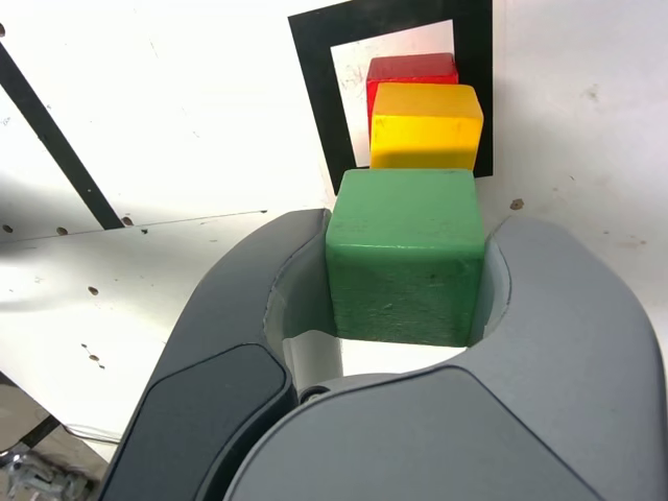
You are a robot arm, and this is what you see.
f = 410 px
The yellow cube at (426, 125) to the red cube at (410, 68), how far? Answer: Roughly 2.2 in in a straight line.
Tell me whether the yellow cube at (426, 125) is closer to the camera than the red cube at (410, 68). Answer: Yes.
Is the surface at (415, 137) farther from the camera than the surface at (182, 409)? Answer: Yes.
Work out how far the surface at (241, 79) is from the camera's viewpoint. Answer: Around 9.0 in.
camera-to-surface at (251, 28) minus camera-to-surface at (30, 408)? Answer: Roughly -74.2 in.
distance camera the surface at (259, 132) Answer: Looks like 9.7 in.
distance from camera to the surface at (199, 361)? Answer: Maybe 2.9 in.
